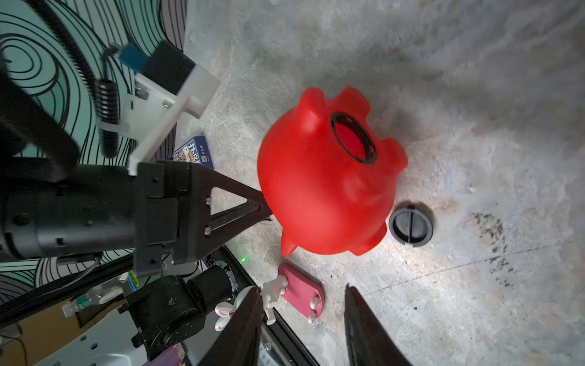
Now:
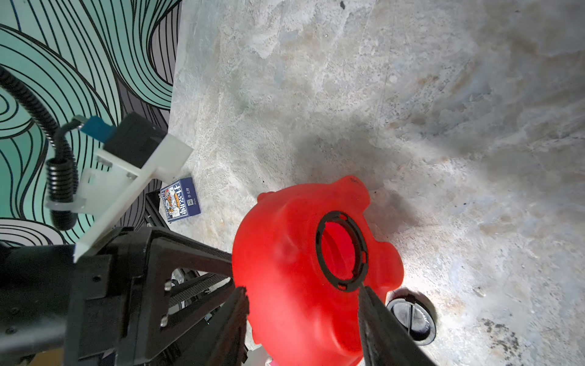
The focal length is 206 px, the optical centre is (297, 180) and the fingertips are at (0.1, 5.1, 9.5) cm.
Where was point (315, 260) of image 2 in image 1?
[334, 136]
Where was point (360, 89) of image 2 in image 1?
[366, 20]
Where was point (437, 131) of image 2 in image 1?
[436, 48]
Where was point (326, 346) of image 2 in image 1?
[356, 198]
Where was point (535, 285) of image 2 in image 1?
[517, 172]
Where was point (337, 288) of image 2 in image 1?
[352, 157]
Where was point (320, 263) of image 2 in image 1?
[338, 141]
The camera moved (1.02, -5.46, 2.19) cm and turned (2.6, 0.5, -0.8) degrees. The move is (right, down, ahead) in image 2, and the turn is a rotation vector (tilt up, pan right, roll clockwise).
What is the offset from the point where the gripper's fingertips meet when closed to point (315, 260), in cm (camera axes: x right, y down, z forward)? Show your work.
Same point in image 1: (334, 136)
Lens distortion: small, but non-square pixels can throw off triangulation
Depth by eye ≈ 9.8 cm
Right of the camera ≈ 0.8 cm
Down from the camera ≈ 3.5 cm
From the fingertips = (right, down, depth) - fingertips = (0.8, 3.5, 9.8) - (0.1, 5.1, 9.5) = (0.7, -1.6, 0.3) cm
Would the fingertips close on that exact spot? maybe
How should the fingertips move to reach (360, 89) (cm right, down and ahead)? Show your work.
Same point in image 1: (366, 20)
Lens distortion: small, but non-square pixels can throw off triangulation
Depth by eye ≈ 16.7 cm
Right of the camera ≈ 5.1 cm
Down from the camera ≈ -6.9 cm
From the fingertips = (right, down, depth) - fingertips = (5.1, -6.9, 16.7) - (0.1, 5.1, 9.5) = (5.0, -12.0, 7.2) cm
Would the fingertips close on that exact spot? no
